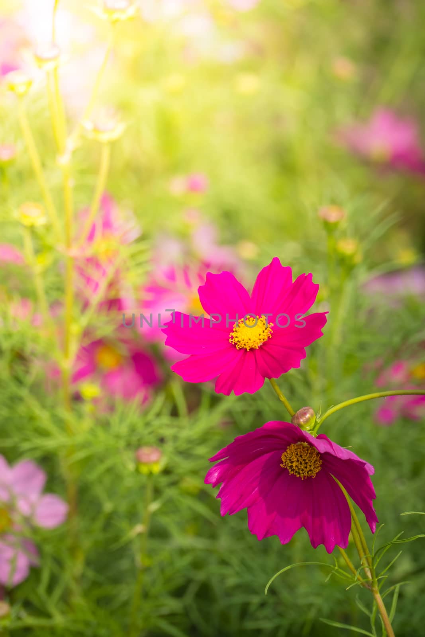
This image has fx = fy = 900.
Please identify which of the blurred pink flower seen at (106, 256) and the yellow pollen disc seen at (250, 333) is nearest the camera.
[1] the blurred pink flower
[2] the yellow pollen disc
2
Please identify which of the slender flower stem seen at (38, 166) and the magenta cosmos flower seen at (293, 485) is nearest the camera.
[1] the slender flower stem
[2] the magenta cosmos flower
2
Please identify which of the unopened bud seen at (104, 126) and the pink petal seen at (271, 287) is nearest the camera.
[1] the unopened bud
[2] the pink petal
2
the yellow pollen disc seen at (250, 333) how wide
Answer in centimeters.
1.4 centimeters.
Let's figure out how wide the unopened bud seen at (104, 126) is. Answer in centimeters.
2.1 centimeters.
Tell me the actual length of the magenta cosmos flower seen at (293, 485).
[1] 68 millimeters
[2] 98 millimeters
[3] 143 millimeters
1
